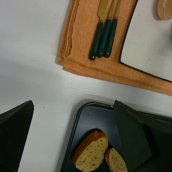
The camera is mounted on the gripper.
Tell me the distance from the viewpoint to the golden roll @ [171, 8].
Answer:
Approximately 29.3 centimetres.
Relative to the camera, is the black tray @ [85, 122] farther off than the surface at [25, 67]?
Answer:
Yes.
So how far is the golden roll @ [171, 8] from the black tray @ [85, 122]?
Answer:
Approximately 30.7 centimetres.
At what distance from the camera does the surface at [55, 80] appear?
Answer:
Approximately 30.1 centimetres.
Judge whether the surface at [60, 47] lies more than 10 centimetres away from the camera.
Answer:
Yes.
